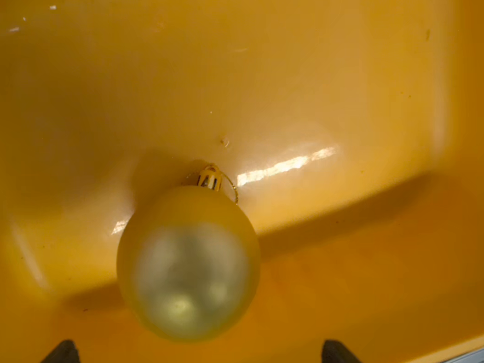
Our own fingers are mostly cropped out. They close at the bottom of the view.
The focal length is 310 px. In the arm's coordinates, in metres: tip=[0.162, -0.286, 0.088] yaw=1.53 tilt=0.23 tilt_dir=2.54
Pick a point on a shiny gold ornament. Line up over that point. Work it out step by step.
Shiny gold ornament: pixel (189, 254)
Going straight down, the gripper lands at: (198, 304)
Offset right in the image ≈ -0.003 m
Offset up in the image ≈ 0.018 m
Image right, in the arm's axes = (cos(yaw), sin(yaw)) = (cos(1.53), sin(1.53)) = (0.041, 0.999)
Image up, in the arm's axes = (-sin(yaw), cos(yaw)) = (-0.999, 0.041)
Move = offset right * image right + offset up * image up = -0.003 * (0.041, 0.999) + 0.018 * (-0.999, 0.041) = (-0.018, -0.002) m
Target = tip + move = (0.162, -0.286) + (-0.018, -0.002) = (0.144, -0.288) m
Length of the move = sqrt((-0.018)^2 + (-0.002)^2) = 0.018 m
Lined up before moving (within 0.02 m)? 0.018 < 0.02, so yes
